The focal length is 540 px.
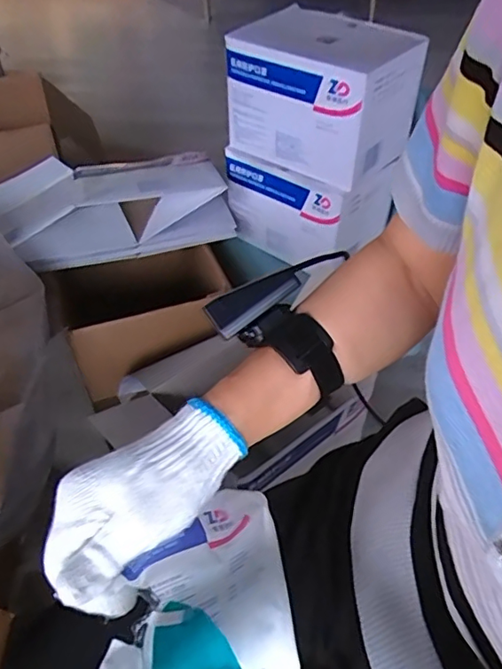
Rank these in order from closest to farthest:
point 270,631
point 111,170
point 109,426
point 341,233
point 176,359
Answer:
point 270,631 < point 109,426 < point 176,359 < point 341,233 < point 111,170

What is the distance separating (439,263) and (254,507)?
215mm

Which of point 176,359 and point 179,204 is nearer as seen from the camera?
point 176,359

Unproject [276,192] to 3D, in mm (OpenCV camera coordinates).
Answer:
(47, -264, 1023)

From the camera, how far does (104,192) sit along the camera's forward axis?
98.8 centimetres

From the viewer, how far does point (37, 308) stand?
796mm

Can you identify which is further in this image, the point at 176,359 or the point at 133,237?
the point at 133,237

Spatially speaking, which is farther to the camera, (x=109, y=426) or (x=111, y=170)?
(x=111, y=170)

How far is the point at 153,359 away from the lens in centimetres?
92.7

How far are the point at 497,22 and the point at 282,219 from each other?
0.802 meters

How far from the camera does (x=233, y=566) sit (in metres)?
0.341

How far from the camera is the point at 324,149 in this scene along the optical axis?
2.965ft

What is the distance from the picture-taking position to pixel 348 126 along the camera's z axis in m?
0.848

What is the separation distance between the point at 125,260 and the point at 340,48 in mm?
519

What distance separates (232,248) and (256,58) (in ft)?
1.106

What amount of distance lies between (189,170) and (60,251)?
0.958 feet

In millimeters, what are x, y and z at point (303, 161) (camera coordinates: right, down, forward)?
(91, -297, 949)

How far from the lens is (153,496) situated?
0.314m

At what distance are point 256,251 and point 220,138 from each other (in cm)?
188.5

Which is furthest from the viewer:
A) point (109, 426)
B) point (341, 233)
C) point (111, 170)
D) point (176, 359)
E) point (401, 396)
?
point (111, 170)

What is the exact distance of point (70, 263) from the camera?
1.005 meters

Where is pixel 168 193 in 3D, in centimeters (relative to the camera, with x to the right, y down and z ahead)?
(-15.1, -25.5, 100.0)

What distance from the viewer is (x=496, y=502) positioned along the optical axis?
21.6 centimetres
